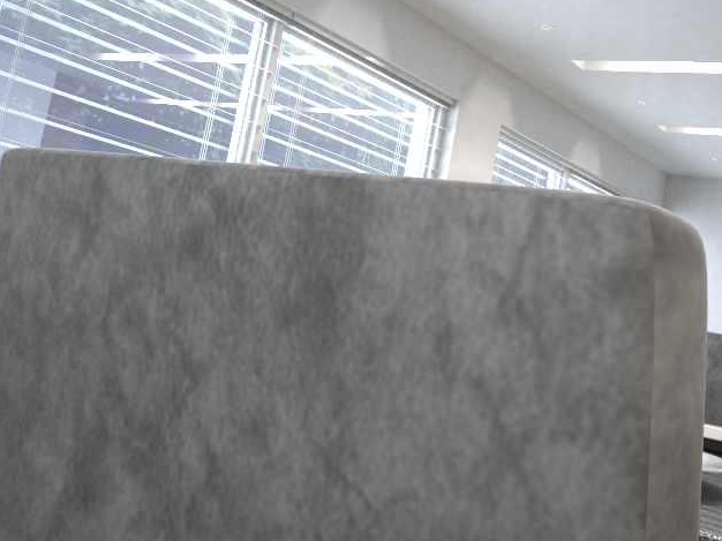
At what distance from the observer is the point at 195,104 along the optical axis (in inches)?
193

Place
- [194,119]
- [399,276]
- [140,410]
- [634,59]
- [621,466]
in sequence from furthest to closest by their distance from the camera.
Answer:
1. [634,59]
2. [194,119]
3. [140,410]
4. [399,276]
5. [621,466]

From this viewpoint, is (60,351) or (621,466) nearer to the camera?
(621,466)

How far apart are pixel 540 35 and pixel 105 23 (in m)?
2.87

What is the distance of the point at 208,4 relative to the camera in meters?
4.87

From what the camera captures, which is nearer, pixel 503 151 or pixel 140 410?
pixel 140 410

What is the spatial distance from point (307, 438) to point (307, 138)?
5.34 meters

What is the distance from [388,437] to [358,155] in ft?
18.9

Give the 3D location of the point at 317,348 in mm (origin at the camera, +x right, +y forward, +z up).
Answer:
(-16, 386, -29)

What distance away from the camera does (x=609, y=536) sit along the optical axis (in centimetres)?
31

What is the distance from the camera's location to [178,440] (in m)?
0.43

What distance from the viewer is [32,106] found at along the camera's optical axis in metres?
4.13

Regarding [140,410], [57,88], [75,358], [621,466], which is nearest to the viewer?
[621,466]

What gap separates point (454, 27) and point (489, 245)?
6180 millimetres

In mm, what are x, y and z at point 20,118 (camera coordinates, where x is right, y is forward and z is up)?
(-1392, 4093, 618)

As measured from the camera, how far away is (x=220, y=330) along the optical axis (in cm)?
42

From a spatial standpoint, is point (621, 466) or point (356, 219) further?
point (356, 219)

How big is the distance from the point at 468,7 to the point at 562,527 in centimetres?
578

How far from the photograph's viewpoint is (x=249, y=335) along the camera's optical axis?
41 centimetres

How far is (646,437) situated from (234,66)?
195 inches

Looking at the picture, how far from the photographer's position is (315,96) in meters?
5.66

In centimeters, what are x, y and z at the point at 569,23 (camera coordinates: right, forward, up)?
(121, 582, 143)

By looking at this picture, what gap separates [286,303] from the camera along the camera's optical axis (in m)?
0.40
